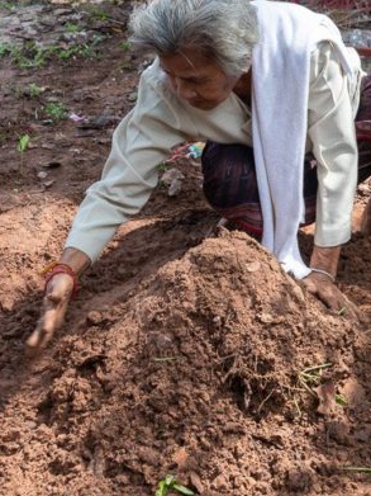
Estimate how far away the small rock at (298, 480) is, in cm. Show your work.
Edge pixels: (285, 480), (312, 480)
Real span ≈ 6.2 cm
Span in the image = 312 − 285 = 27 px
Focal length ≈ 1030 px
Distance from the camera = focal length × real span / span in the image = 1030 × 6.2 / 27 = 236.5 cm
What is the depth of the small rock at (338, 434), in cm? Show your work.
Edge pixels: (340, 420), (340, 445)
Real span ≈ 5.9 cm
Span in the image = 445 − 420 = 25 px
Distance from the camera = focal length × real span / span in the image = 1030 × 5.9 / 25 = 243.1 cm
